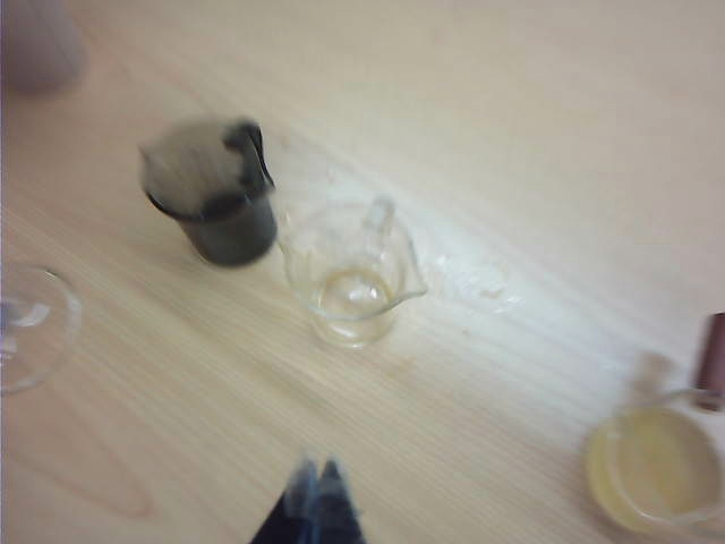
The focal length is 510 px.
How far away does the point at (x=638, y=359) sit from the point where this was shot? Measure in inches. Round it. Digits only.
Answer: 11
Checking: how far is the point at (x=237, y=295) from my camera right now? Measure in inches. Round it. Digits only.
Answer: 12
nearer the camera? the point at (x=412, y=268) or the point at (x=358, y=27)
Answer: point at (x=412, y=268)
